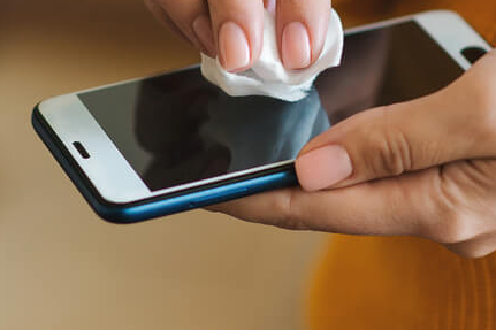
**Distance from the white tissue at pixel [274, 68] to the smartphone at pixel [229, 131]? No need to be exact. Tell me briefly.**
About 3 centimetres.

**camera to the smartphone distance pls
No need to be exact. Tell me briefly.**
Close to 46 centimetres.

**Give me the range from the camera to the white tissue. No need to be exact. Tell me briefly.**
Approximately 44 centimetres.

